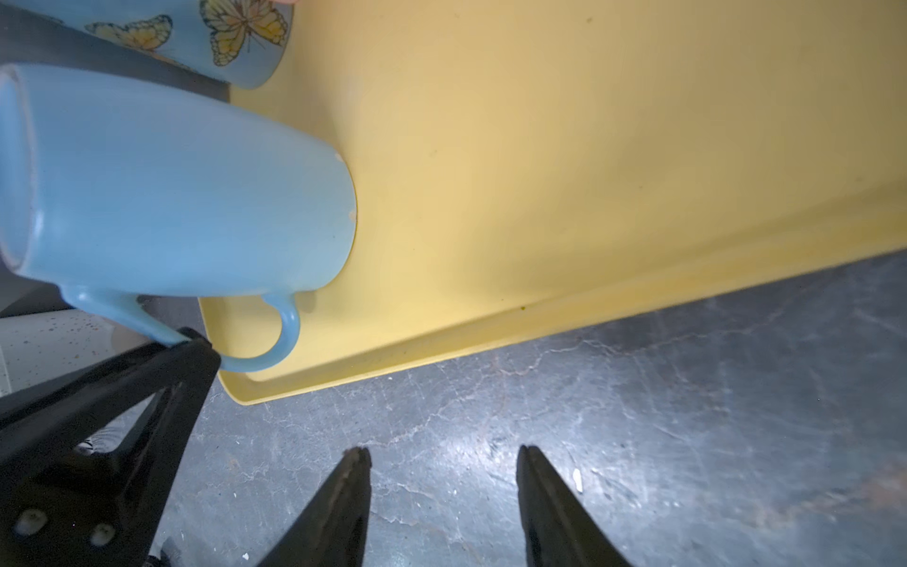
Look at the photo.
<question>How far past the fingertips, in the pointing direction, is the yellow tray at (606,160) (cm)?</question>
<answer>5.0 cm.</answer>
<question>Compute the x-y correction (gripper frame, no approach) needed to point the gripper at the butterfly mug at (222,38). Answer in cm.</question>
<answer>Left: 11.0 cm and up: 11.9 cm.</answer>
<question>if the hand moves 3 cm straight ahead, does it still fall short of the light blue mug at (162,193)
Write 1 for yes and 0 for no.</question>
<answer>1</answer>
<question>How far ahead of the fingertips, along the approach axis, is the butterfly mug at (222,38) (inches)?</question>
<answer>5.3 in.</answer>
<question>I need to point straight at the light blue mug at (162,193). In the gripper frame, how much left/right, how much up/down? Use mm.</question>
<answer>Left: 91 mm and up: 65 mm.</answer>
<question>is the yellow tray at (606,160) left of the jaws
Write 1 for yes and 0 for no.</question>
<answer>0</answer>
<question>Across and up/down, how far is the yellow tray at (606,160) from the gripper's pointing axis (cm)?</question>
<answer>Right: 5.7 cm and up: 7.4 cm.</answer>
